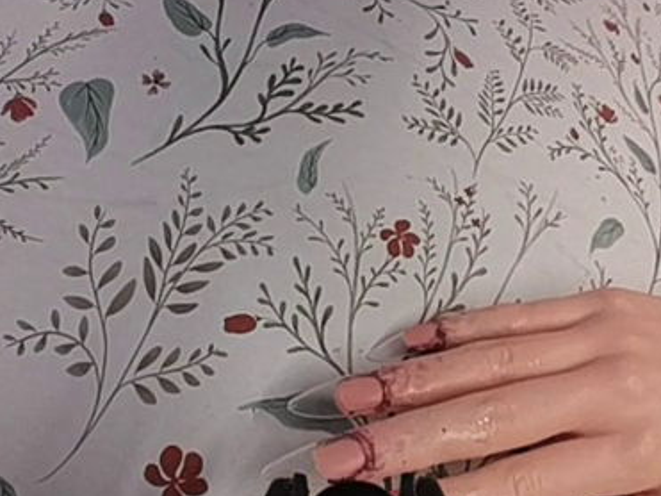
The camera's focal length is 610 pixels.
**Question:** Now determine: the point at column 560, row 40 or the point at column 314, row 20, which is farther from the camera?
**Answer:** the point at column 560, row 40

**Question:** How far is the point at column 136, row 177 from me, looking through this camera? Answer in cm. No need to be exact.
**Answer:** 19 cm

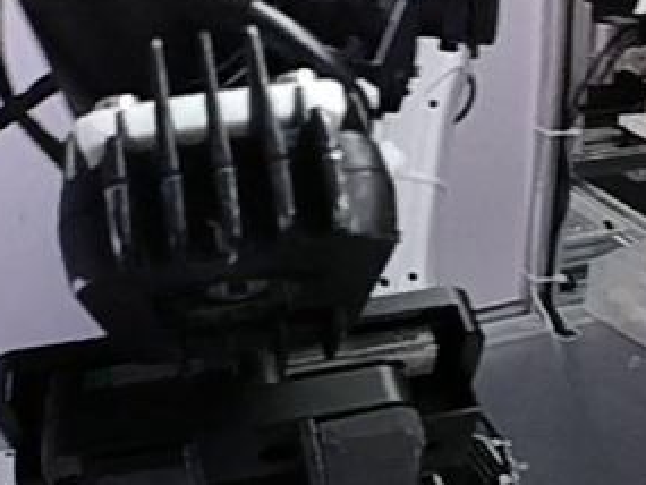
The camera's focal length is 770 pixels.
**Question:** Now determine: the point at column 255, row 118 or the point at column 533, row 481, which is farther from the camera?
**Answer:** the point at column 533, row 481

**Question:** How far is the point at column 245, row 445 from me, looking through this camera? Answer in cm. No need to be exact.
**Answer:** 14 cm

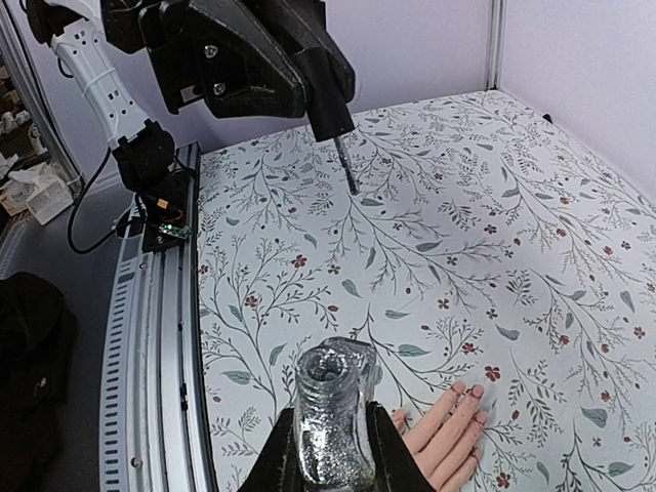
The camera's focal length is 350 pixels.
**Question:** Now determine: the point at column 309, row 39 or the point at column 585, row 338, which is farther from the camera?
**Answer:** the point at column 585, row 338

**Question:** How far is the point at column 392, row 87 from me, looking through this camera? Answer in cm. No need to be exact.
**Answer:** 73 cm

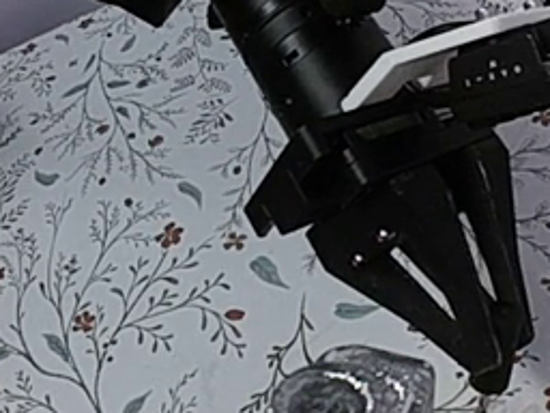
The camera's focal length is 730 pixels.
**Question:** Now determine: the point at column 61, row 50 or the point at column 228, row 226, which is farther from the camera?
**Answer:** the point at column 61, row 50

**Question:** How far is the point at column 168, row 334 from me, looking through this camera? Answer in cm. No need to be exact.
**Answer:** 40 cm

